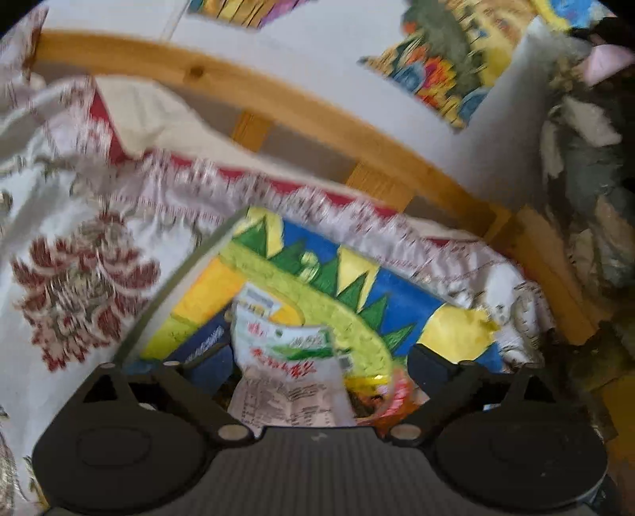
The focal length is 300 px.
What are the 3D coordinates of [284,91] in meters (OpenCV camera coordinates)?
(-0.048, -0.248, 0.338)

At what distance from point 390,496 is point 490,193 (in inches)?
25.70

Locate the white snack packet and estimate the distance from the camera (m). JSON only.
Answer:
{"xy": [288, 369], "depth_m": 0.220}

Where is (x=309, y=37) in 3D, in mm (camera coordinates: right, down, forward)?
(-16, -360, 335)

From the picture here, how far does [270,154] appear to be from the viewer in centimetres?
39.3

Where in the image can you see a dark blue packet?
(203, 341)

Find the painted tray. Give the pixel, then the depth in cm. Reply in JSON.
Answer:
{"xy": [357, 314], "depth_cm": 32.1}

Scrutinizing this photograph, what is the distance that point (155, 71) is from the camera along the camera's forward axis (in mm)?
278

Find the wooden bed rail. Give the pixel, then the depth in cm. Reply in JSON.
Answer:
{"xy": [278, 107], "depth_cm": 35.1}

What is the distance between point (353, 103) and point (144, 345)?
1.447 feet

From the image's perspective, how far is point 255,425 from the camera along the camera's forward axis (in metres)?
0.158

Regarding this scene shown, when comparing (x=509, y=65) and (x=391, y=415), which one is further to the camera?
(x=509, y=65)

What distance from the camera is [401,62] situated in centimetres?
37.4

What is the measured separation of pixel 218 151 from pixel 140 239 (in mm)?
144

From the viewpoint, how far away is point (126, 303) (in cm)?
21.3

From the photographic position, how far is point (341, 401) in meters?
0.189

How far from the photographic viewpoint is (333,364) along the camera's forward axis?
22.0cm

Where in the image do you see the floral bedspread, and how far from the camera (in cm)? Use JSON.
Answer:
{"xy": [79, 286], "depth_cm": 19.8}

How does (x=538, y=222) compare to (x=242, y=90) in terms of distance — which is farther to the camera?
(x=538, y=222)

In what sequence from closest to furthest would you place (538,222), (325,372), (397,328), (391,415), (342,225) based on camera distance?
(391,415)
(325,372)
(397,328)
(342,225)
(538,222)

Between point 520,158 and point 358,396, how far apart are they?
1.949 ft

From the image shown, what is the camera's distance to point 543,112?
421 mm
